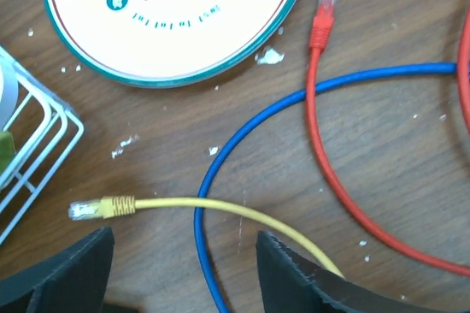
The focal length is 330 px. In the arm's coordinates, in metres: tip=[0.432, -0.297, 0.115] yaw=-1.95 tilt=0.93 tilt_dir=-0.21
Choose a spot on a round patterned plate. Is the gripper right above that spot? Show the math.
Round patterned plate: at (171, 25)
Spot straight below the gripper: (218, 225)
Gap right in the picture: about -0.033 m
Gap up in the picture: about 0.148 m
Picture right, in the arm's axes = (cos(yaw), sin(yaw)) = (cos(-1.95), sin(-1.95)) = (-0.370, -0.929)
Picture up, in the arm's axes = (-sin(yaw), cos(yaw)) = (0.929, -0.370)
Move = gap right * picture right + gap up * picture up = -0.033 * (-0.370, -0.929) + 0.148 * (0.929, -0.370) = (0.150, -0.024) m
Goal = tip + move = (0.432, -0.297) + (0.150, -0.024) = (0.582, -0.321) m
Distance to move = sqrt(0.150^2 + (-0.024)^2) = 0.152 m
Lined up (within 0.02 m)? 0.152 >= 0.02, so no
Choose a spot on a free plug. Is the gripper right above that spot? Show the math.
Free plug: at (326, 3)
Spot straight below the gripper: (218, 225)
Gap right in the picture: about 0.076 m
Gap up in the picture: about 0.152 m
Picture right, in the arm's axes = (cos(yaw), sin(yaw)) = (cos(-1.95), sin(-1.95)) = (-0.370, -0.929)
Picture up, in the arm's axes = (-sin(yaw), cos(yaw)) = (0.929, -0.370)
Move = gap right * picture right + gap up * picture up = 0.076 * (-0.370, -0.929) + 0.152 * (0.929, -0.370) = (0.113, -0.127) m
Goal = tip + move = (0.432, -0.297) + (0.113, -0.127) = (0.545, -0.424) m
Distance to move = sqrt(0.113^2 + (-0.127)^2) = 0.170 m
Lined up (within 0.02 m)? 0.170 >= 0.02, so no
